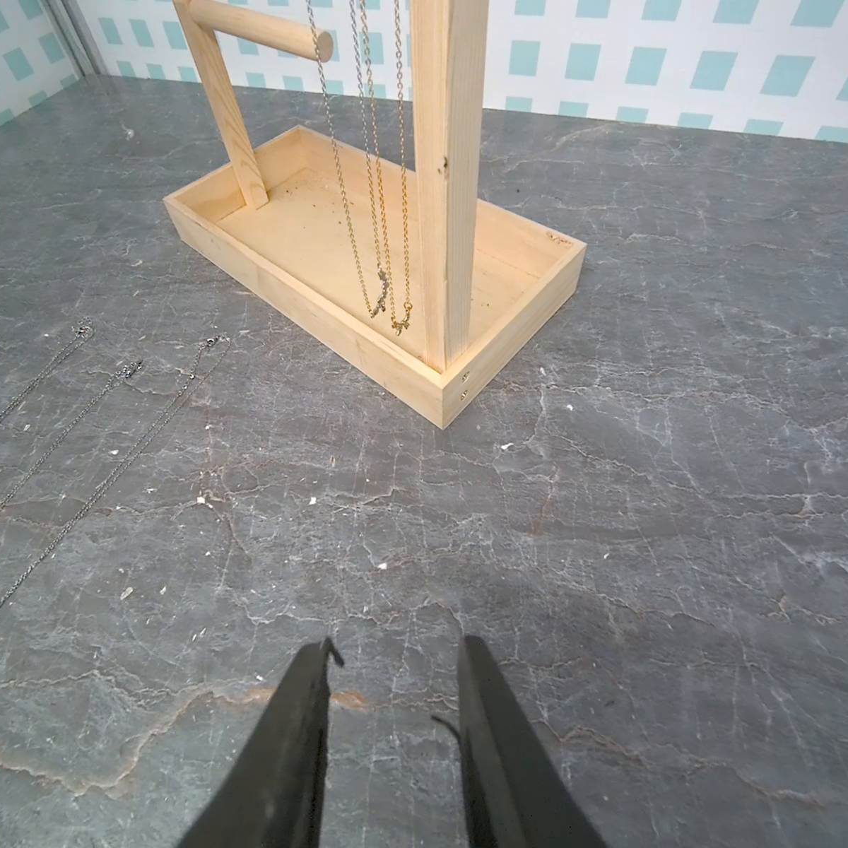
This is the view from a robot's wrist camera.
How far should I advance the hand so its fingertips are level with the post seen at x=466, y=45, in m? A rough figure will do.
0.14
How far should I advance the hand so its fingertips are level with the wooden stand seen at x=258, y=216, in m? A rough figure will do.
0.40
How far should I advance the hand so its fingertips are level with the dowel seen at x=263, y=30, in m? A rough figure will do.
0.30
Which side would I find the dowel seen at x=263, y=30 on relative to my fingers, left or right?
left
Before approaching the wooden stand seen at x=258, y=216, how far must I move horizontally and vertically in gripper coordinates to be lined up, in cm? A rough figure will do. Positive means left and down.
(13, -4)
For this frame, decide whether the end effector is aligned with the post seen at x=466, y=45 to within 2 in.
no
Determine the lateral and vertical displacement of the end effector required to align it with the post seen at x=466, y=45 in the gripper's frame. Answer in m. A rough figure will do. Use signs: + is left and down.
(-0.02, -0.12)
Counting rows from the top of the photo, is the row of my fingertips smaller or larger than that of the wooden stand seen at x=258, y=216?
larger
